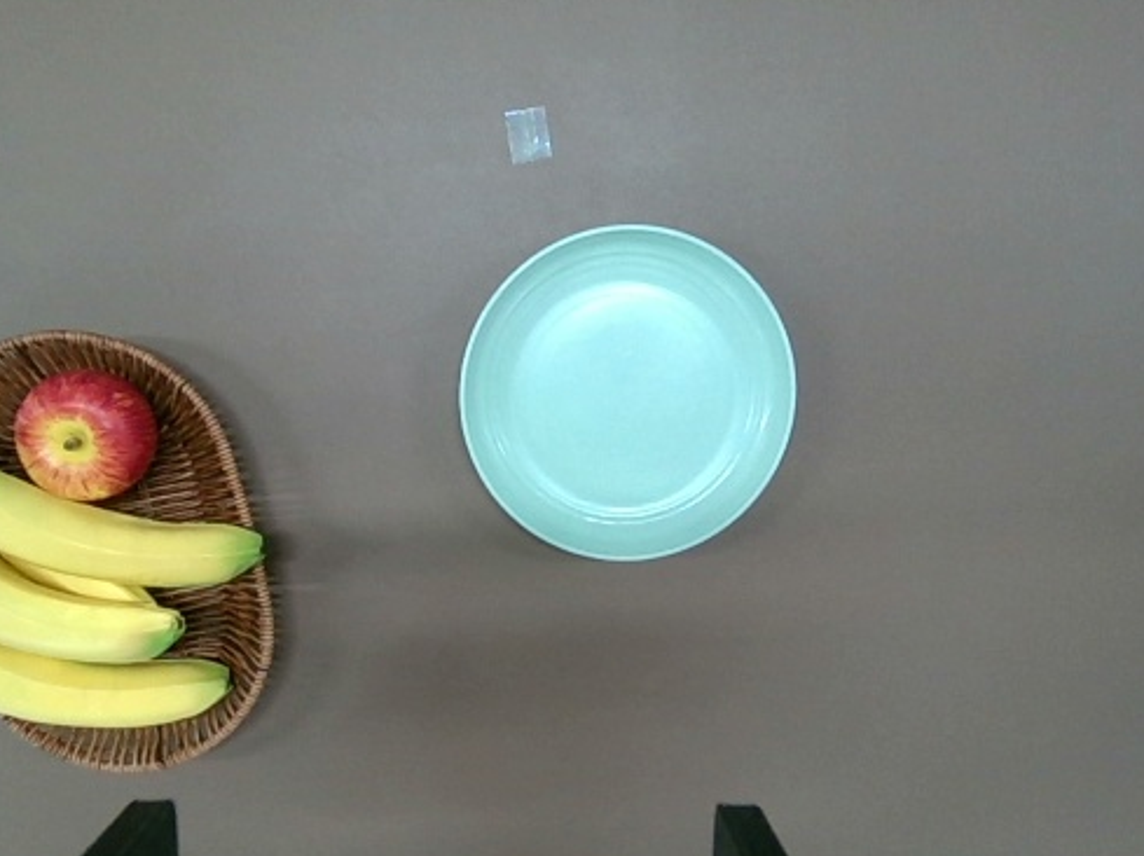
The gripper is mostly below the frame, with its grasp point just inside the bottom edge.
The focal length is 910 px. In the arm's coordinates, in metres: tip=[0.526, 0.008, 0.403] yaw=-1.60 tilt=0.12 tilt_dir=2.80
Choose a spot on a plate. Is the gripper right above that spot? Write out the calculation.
Plate: pixel (625, 398)
Where the gripper would land: (512, 452)
Offset right in the image: about 0.069 m
Offset up in the image: about 0.031 m
Image right, in the arm's axes = (cos(yaw), sin(yaw)) = (cos(-1.60), sin(-1.60)) = (-0.029, -1.000)
Image up, in the arm's axes = (-sin(yaw), cos(yaw)) = (1.000, -0.029)
Move = offset right * image right + offset up * image up = 0.069 * (-0.029, -1.000) + 0.031 * (1.000, -0.029) = (0.029, -0.070) m
Goal = tip + move = (0.526, 0.008) + (0.029, -0.070) = (0.555, -0.062) m
Length of the move = sqrt(0.029^2 + (-0.070)^2) = 0.076 m
Lined up (within 0.02 m)? 0.076 >= 0.02, so no
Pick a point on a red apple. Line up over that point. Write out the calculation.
Red apple: pixel (85, 424)
Where the gripper would land: (512, 452)
Offset right in the image: about -0.234 m
Offset up in the image: about 0.028 m
Image right, in the arm's axes = (cos(yaw), sin(yaw)) = (cos(-1.60), sin(-1.60)) = (-0.029, -1.000)
Image up, in the arm's axes = (-sin(yaw), cos(yaw)) = (1.000, -0.029)
Move = offset right * image right + offset up * image up = -0.234 * (-0.029, -1.000) + 0.028 * (1.000, -0.029) = (0.035, 0.233) m
Goal = tip + move = (0.526, 0.008) + (0.035, 0.233) = (0.561, 0.241) m
Length of the move = sqrt(0.035^2 + 0.233^2) = 0.236 m
Lined up already (within 0.02 m)? 0.236 >= 0.02, so no
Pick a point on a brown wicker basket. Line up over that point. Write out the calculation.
Brown wicker basket: pixel (195, 482)
Where the gripper would land: (512, 452)
Offset right in the image: about -0.199 m
Offset up in the image: about -0.018 m
Image right, in the arm's axes = (cos(yaw), sin(yaw)) = (cos(-1.60), sin(-1.60)) = (-0.029, -1.000)
Image up, in the arm's axes = (-sin(yaw), cos(yaw)) = (1.000, -0.029)
Move = offset right * image right + offset up * image up = -0.199 * (-0.029, -1.000) + (-0.018) * (1.000, -0.029) = (-0.012, 0.200) m
Goal = tip + move = (0.526, 0.008) + (-0.012, 0.200) = (0.514, 0.208) m
Length of the move = sqrt((-0.012)^2 + 0.200^2) = 0.200 m
Lined up already (within 0.02 m)? 0.200 >= 0.02, so no
